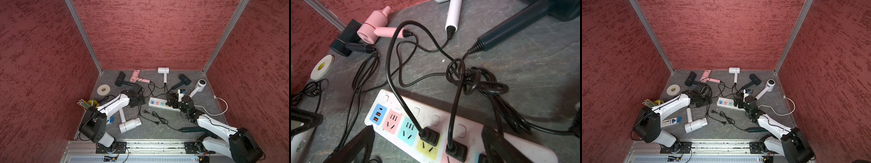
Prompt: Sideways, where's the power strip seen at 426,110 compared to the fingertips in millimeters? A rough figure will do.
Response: left 3

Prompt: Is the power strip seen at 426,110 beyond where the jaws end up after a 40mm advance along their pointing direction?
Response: Yes.

